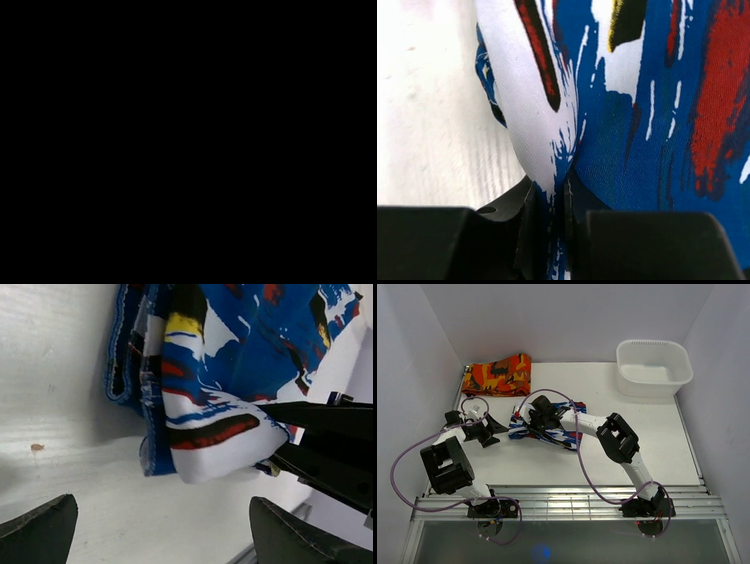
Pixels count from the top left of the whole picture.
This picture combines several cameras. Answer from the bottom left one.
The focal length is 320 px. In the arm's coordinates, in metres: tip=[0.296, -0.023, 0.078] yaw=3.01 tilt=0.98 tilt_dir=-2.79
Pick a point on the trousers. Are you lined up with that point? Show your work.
Trousers: at (228, 359)
Going straight down, the gripper lands at: (78, 466)
Error right in the image ≈ 0.109 m
Error up in the image ≈ 0.049 m
Image right, in the arm's axes = (cos(yaw), sin(yaw)) = (cos(3.01), sin(3.01)) = (-0.991, 0.131)
Image up, in the arm's axes = (-sin(yaw), cos(yaw)) = (-0.131, -0.991)
Move = error right × image right + error up × image up = 0.109 × (-0.991, 0.131) + 0.049 × (-0.131, -0.991) = (-0.114, -0.034) m
Goal = tip + move = (0.296, -0.023) + (-0.114, -0.034) = (0.182, -0.057) m
Distance to move = √((-0.114)² + (-0.034)²) = 0.119 m
Lined up (within 0.02 m)? 0.119 ≥ 0.02, so no
